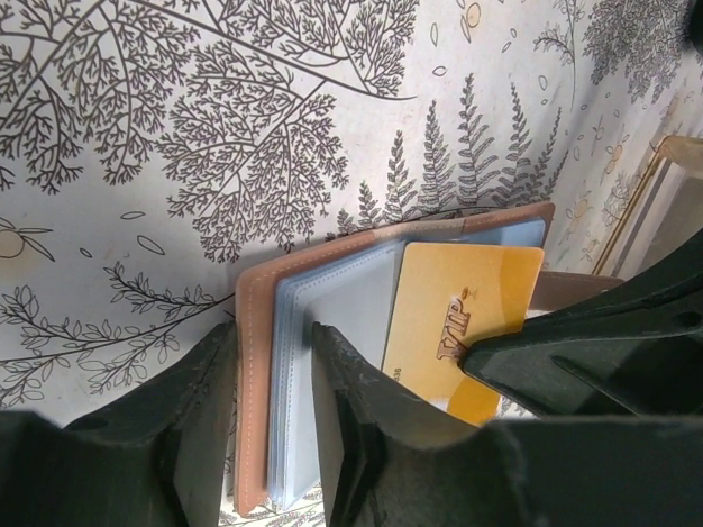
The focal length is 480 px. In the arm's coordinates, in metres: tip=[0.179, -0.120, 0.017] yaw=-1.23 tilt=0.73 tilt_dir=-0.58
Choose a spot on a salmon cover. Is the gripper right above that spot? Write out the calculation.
Salmon cover: pixel (259, 338)
Where the gripper would land: (270, 331)
Offset right in the image ≈ -0.003 m
Offset up in the image ≈ -0.002 m
Image right, in the arm's axes = (cos(yaw), sin(yaw)) = (cos(-1.23), sin(-1.23)) = (0.334, -0.942)
Image up, in the arm's axes = (-sin(yaw), cos(yaw)) = (0.942, 0.334)
Move = offset right × image right + offset up × image up = -0.003 × (0.334, -0.942) + (-0.002) × (0.942, 0.334) = (-0.003, 0.002) m
New position = tip + move = (0.179, -0.120) + (-0.003, 0.002) = (0.176, -0.118) m
Distance to move = √((-0.003)² + 0.002²) = 0.004 m
Lined up (within 0.02 m)? 0.004 < 0.02, so yes
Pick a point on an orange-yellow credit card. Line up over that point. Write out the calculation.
Orange-yellow credit card: pixel (456, 326)
Where the gripper would land: (270, 331)
Offset right in the image ≈ 0.081 m
Offset up in the image ≈ -0.020 m
Image right, in the arm's axes = (cos(yaw), sin(yaw)) = (cos(-1.23), sin(-1.23)) = (0.334, -0.942)
Image up, in the arm's axes = (-sin(yaw), cos(yaw)) = (0.942, 0.334)
Move = offset right × image right + offset up × image up = 0.081 × (0.334, -0.942) + (-0.020) × (0.942, 0.334) = (0.008, -0.083) m
New position = tip + move = (0.179, -0.120) + (0.008, -0.083) = (0.187, -0.203) m
Distance to move = √(0.008² + (-0.083)²) = 0.083 m
Lined up already (within 0.02 m)? 0.083 ≥ 0.02, so no
